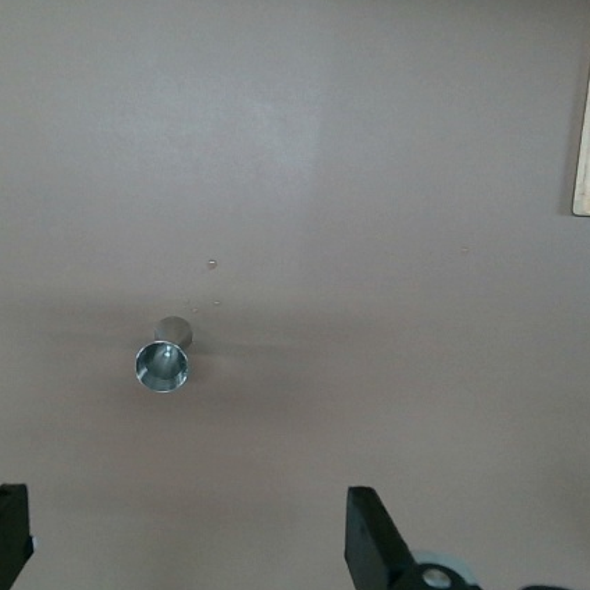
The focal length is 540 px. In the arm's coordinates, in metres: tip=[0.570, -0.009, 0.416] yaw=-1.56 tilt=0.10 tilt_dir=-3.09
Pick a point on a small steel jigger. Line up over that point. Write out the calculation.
Small steel jigger: pixel (163, 362)
Going straight down, the gripper lands at: (212, 274)
Offset right in the image ≈ -0.046 m
Offset up in the image ≈ -0.068 m
Image right, in the arm's axes = (cos(yaw), sin(yaw)) = (cos(-1.56), sin(-1.56)) = (0.011, -1.000)
Image up, in the arm's axes = (-sin(yaw), cos(yaw)) = (1.000, 0.011)
Move = offset right * image right + offset up * image up = -0.046 * (0.011, -1.000) + (-0.068) * (1.000, 0.011) = (-0.069, 0.045) m
Goal = tip + move = (0.570, -0.009) + (-0.069, 0.045) = (0.501, 0.036) m
Distance to move = sqrt((-0.069)^2 + 0.045^2) = 0.082 m
Lined up to begin with (within 0.02 m)? 0.082 >= 0.02, so no
